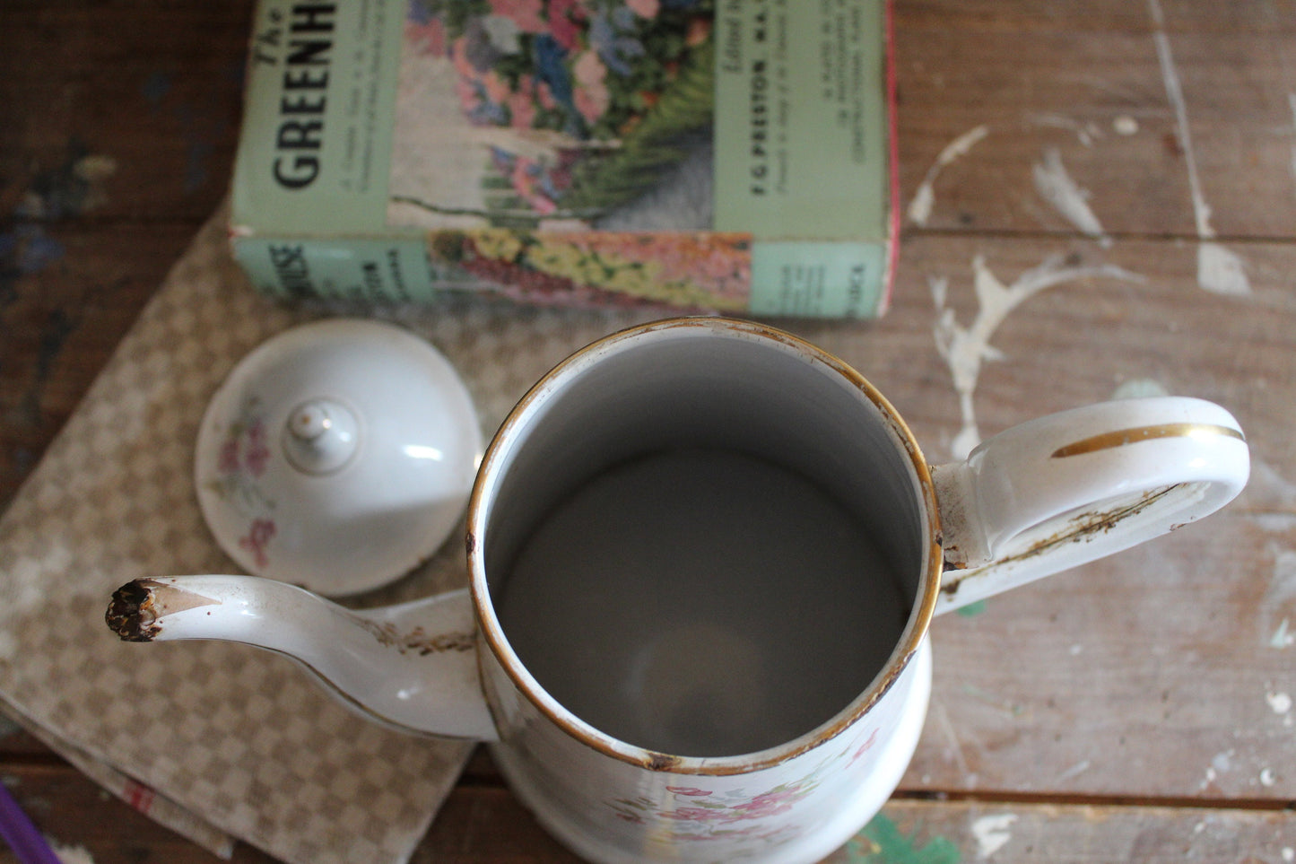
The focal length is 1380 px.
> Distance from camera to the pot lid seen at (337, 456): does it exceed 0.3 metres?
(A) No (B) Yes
B
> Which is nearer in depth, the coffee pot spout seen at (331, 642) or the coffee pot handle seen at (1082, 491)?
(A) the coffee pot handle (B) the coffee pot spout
A
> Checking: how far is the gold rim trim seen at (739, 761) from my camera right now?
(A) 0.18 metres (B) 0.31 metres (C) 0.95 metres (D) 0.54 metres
B
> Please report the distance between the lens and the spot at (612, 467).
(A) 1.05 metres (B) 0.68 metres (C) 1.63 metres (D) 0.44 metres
D
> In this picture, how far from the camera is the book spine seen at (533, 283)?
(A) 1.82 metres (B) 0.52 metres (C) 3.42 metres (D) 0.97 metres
B
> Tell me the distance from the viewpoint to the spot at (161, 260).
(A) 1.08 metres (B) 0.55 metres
B
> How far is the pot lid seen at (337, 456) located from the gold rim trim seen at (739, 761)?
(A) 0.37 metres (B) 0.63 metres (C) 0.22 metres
C
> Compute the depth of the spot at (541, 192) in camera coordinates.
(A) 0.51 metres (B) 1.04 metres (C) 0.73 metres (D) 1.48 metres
A
